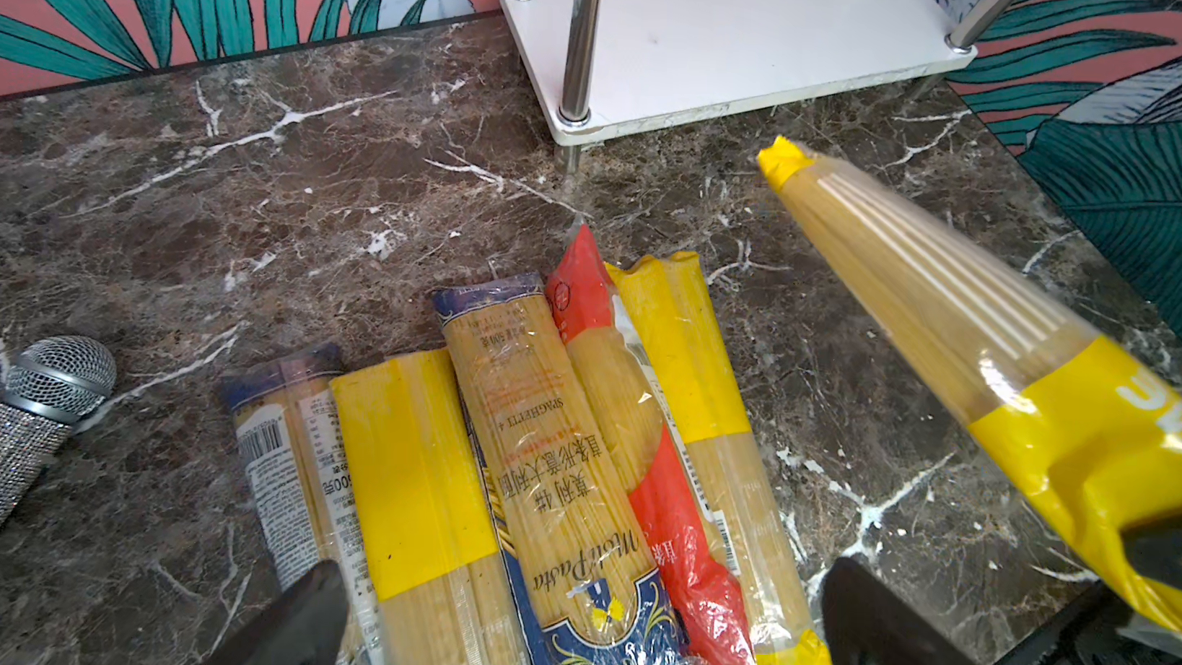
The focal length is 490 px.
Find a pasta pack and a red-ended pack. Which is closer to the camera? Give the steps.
Pasta pack: at (592, 596), depth ≈ 27.8 cm
Red-ended pack: at (602, 341), depth ≈ 35.2 cm
Comparison: 27.8 < 35.2
Closer to the camera: pasta pack
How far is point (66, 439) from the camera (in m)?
0.33
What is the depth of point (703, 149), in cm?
51.9
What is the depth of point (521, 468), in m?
0.31
